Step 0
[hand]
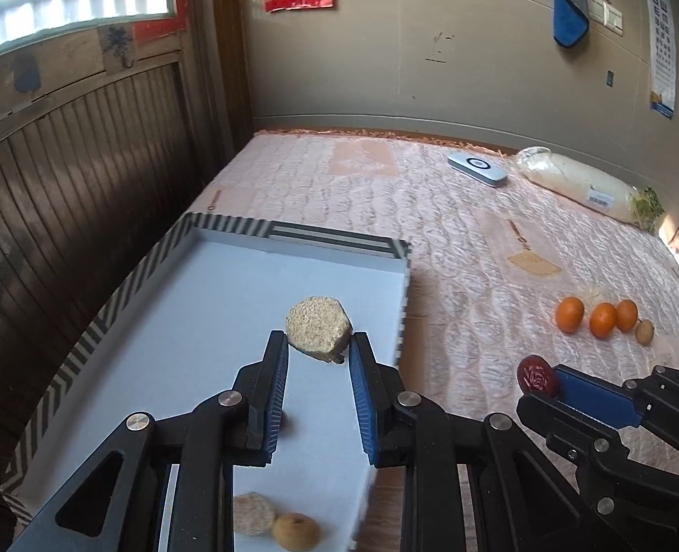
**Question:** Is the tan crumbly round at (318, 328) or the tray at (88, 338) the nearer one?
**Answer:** the tan crumbly round

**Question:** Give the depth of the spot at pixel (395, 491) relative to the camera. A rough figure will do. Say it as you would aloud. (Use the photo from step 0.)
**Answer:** fifteen centimetres

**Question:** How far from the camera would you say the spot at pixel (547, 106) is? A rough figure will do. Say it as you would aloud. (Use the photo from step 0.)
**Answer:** fifty-nine centimetres

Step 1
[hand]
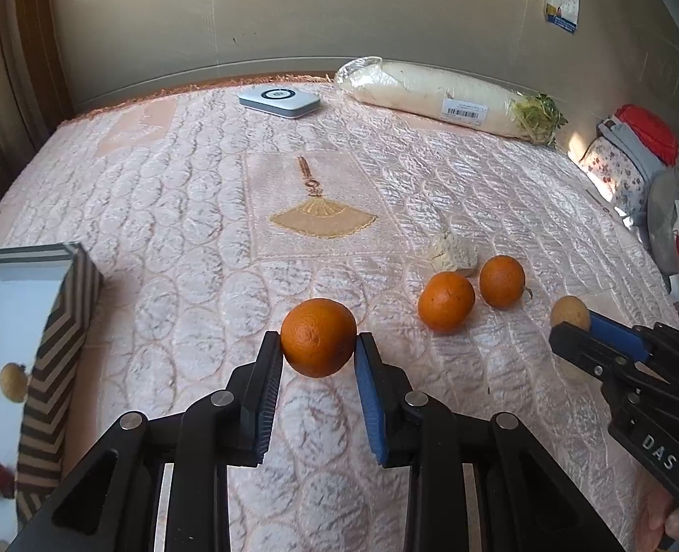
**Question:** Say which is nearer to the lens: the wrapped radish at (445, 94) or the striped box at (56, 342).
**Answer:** the striped box

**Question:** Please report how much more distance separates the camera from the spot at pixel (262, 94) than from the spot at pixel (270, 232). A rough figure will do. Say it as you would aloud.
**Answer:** twelve centimetres

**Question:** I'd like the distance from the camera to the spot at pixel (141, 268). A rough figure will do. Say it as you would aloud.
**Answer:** seventeen centimetres

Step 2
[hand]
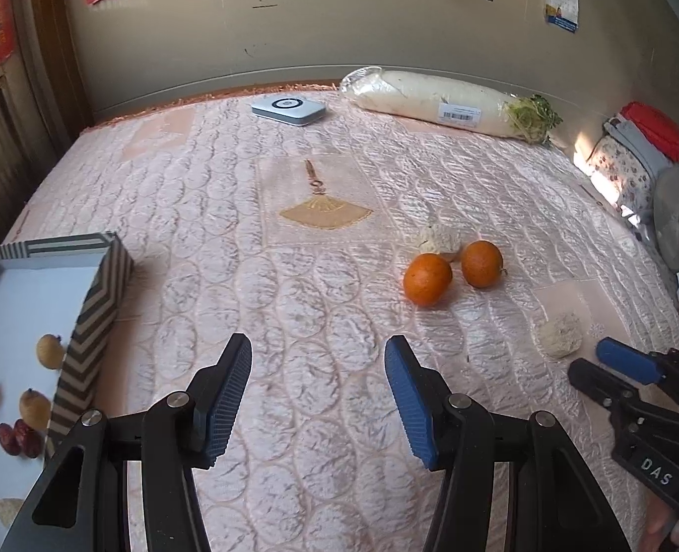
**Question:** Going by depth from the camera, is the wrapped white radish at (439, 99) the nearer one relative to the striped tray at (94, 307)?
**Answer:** no

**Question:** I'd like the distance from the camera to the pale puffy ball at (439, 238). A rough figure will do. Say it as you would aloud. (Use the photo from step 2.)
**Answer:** twenty-two centimetres

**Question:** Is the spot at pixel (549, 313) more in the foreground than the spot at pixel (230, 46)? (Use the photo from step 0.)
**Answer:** yes

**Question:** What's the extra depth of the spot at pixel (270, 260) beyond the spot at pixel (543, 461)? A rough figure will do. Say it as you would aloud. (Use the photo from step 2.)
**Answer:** sixteen centimetres

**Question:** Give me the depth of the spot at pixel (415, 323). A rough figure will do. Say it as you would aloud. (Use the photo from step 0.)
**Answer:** twenty-four centimetres

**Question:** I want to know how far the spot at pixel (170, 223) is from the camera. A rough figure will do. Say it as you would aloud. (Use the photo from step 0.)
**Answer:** fifty centimetres

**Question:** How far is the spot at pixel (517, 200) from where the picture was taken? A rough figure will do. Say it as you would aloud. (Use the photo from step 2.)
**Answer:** twenty-eight centimetres

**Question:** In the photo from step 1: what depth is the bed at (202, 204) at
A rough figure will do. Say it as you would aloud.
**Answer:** twenty-one centimetres

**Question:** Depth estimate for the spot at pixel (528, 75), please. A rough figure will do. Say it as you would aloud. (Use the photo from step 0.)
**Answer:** fifty-five centimetres

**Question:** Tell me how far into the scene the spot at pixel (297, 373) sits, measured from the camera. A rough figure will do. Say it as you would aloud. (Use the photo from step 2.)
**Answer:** seventeen centimetres

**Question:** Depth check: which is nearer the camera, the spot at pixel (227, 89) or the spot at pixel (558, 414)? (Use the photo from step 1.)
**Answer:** the spot at pixel (558, 414)

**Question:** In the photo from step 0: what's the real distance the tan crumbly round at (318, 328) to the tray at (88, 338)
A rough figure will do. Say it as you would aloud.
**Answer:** nineteen centimetres

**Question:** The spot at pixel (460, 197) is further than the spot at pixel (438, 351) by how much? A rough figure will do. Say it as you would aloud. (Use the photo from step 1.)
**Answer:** nine centimetres

